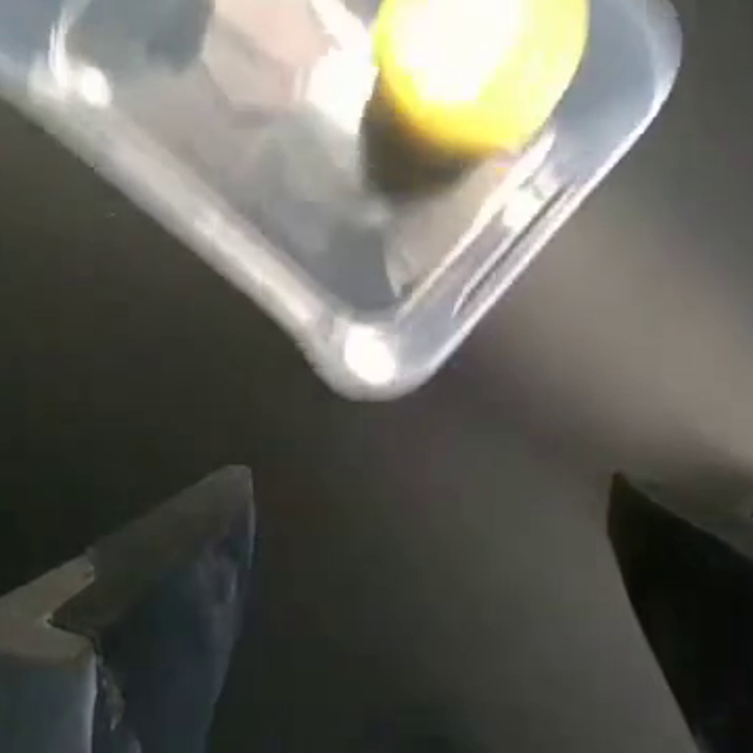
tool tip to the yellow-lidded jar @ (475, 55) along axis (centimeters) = 8
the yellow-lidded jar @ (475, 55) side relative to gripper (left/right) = right
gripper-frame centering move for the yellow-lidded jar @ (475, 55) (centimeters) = right 1, up 7
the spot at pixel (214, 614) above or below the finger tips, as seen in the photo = below
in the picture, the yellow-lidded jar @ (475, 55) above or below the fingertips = above
